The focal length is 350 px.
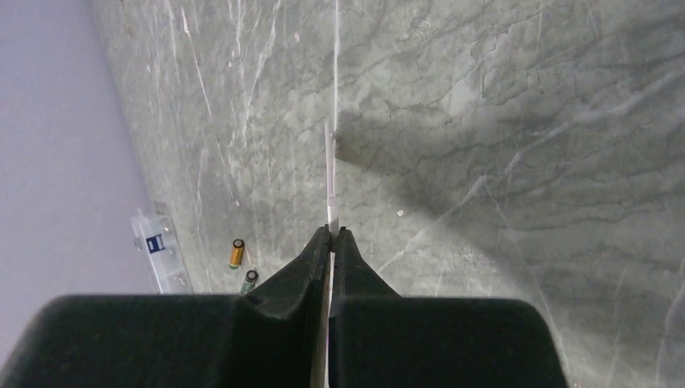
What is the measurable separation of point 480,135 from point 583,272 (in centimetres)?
5.3

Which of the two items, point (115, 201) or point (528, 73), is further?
point (115, 201)

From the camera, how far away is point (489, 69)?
0.111 meters

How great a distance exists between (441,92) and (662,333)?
96 millimetres

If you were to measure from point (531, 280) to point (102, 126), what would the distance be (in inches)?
32.27

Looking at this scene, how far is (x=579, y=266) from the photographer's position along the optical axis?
4.15 inches

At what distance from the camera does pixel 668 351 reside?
94mm

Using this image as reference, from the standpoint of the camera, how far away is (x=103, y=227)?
0.694 meters

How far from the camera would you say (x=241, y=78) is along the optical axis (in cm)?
24.7

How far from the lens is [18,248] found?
618 mm

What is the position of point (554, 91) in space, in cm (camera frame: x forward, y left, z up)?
(9.9, -5.8, 2.9)

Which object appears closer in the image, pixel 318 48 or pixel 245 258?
pixel 318 48

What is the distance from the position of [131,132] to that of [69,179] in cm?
14.8

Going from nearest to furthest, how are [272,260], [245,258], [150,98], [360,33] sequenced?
[360,33] < [272,260] < [245,258] < [150,98]

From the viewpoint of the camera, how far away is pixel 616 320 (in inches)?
3.99

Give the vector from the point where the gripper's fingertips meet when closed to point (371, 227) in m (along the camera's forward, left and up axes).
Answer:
(0.028, -0.017, 0.001)

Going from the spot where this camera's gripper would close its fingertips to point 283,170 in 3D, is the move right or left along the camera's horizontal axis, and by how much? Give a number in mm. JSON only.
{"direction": "left", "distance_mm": 37}

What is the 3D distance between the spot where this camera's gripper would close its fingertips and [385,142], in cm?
4.6

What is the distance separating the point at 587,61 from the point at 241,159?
0.245m

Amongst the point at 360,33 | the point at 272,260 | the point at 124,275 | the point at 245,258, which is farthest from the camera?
the point at 124,275

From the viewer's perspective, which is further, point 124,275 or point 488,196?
point 124,275

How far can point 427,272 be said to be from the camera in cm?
15.6

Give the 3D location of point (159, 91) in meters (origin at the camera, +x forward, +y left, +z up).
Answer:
(0.430, 0.234, 0.124)

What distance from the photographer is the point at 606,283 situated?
101 millimetres

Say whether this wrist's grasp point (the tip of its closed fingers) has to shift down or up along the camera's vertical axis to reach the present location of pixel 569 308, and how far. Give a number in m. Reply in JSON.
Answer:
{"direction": "down", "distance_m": 0.018}

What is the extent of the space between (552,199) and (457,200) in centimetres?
3.4

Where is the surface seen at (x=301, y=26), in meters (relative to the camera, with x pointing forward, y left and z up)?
(0.179, 0.024, 0.085)
